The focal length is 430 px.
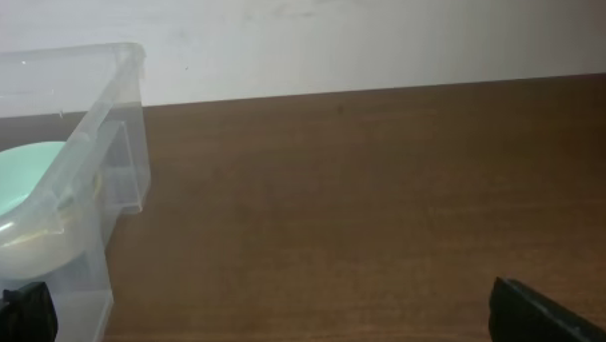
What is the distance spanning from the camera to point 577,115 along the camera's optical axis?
54.8 cm

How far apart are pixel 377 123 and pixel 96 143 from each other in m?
0.348

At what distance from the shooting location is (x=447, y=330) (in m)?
0.293

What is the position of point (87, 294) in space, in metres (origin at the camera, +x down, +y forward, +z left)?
(0.089, 0.301, 0.154)

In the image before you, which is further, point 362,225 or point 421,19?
point 421,19

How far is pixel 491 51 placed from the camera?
621 millimetres

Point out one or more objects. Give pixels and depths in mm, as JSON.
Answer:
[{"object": "teal bowl", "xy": [6, 194], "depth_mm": 345}]

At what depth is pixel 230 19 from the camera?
1.813 feet

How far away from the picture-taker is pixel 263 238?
364 millimetres

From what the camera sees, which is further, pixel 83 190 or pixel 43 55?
pixel 43 55

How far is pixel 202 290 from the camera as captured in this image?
0.318 meters

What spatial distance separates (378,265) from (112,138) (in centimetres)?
22.2

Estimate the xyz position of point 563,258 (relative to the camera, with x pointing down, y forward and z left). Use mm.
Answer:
(65, 349, -196)

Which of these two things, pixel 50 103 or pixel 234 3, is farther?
pixel 234 3

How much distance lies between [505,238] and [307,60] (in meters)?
0.345

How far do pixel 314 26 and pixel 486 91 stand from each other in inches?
9.94

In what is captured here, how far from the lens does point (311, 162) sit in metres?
0.464

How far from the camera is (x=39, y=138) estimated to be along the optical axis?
41.6cm
